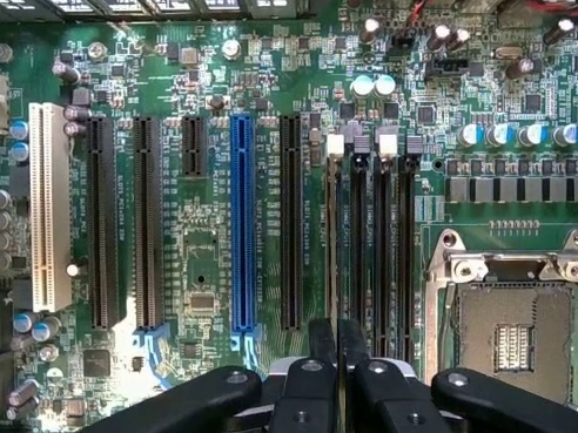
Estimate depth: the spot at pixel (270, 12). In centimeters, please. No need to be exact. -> Around 19 cm.
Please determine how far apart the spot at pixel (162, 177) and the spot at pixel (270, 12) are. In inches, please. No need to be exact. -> Somewhere around 3 in.
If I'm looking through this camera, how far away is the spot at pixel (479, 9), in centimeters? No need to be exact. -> The camera is 19 cm from the spot at pixel (479, 9).
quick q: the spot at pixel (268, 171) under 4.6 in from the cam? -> Nope
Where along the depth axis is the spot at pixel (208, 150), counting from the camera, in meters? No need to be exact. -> I'd estimate 0.20 m.
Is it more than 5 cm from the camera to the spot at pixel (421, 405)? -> Yep
